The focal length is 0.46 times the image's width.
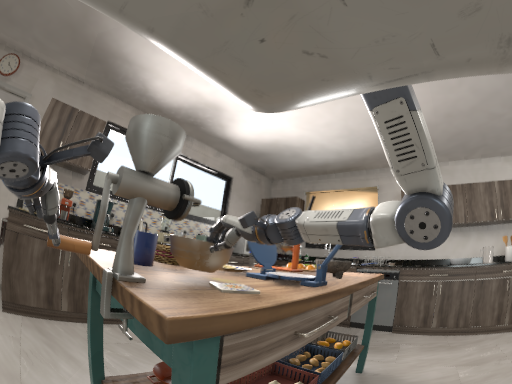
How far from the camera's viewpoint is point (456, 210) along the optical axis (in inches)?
94.31

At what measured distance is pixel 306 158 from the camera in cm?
369.6

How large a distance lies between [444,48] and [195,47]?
0.09 m

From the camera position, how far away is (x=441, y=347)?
5.060 ft

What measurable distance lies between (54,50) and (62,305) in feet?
8.26

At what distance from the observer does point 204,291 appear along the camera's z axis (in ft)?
1.54

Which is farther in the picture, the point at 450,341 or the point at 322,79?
the point at 450,341

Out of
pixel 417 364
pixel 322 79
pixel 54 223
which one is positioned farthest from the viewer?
pixel 417 364

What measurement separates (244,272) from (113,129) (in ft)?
8.22

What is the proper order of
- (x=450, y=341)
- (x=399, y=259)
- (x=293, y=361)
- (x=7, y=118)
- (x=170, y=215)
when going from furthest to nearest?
(x=399, y=259) > (x=450, y=341) > (x=293, y=361) > (x=170, y=215) > (x=7, y=118)

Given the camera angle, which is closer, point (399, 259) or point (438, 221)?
point (438, 221)

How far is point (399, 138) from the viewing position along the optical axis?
23.3 cm

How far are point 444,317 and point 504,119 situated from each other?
249.8 cm

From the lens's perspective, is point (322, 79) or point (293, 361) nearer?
point (322, 79)

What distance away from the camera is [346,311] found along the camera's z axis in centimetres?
89.4

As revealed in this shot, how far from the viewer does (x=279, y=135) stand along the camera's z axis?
3.09m

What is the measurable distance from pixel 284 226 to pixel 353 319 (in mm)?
3045

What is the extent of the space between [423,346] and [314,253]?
2471mm

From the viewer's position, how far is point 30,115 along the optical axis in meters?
0.14

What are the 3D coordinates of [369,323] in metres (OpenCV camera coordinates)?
(0.889, 1.030, 1.488)

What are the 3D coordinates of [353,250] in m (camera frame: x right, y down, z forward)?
(1.596, 0.958, 3.535)

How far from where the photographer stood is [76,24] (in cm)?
126.0

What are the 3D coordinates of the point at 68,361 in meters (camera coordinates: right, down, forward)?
(-1.199, 1.084, 0.870)
